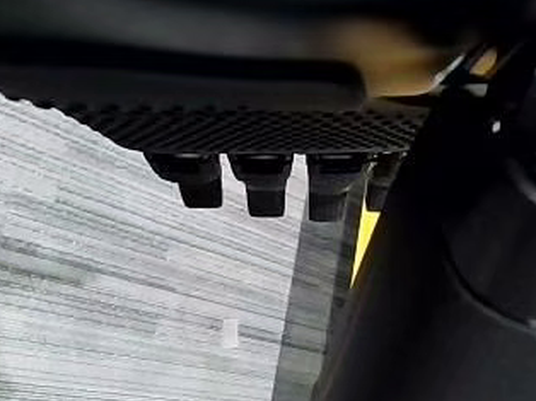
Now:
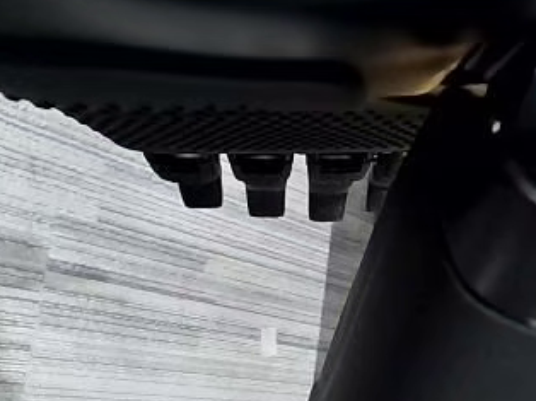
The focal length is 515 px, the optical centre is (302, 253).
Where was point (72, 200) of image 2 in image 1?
[30, 179]
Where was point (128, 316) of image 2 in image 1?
[83, 299]
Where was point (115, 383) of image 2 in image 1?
[65, 365]
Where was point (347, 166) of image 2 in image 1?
on the gripper
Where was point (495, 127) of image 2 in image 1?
on the gripper
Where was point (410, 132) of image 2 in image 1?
on the gripper
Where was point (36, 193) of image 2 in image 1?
out of view
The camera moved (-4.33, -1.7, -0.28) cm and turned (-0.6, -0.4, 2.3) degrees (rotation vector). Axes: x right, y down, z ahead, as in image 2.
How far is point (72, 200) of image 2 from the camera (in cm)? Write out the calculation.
Match in image 1: (30, 179)
Lens distortion: small
With the camera's turn undone = (30, 179) rotated by (0.6, 0.4, -2.3) degrees = (31, 185)
Parallax in x = 31 - 72 = -41 px
Pixels from centre = 31 - 302 = -271 px
Depth = (focal length * move right - pixels from centre * move ahead) / parallax = (515 * (-4.33) - (-271) * (-0.28)) / (-41) = (-2229.95 - 75.88) / (-41) = -2305.83 / (-41) = 56.2 cm
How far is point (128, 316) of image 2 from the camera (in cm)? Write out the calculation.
Match in image 1: (83, 299)
Lens distortion: small
With the camera's turn undone = (83, 299) rotated by (0.6, 0.4, -2.3) degrees = (89, 302)
Parallax in x = 89 - 128 = -39 px
Pixels from centre = 89 - 302 = -213 px
Depth = (focal length * move right - pixels from centre * move ahead) / parallax = (515 * (-4.33) - (-213) * (-0.28)) / (-39) = (-2229.95 - 59.64) / (-39) = -2289.59 / (-39) = 58.7 cm
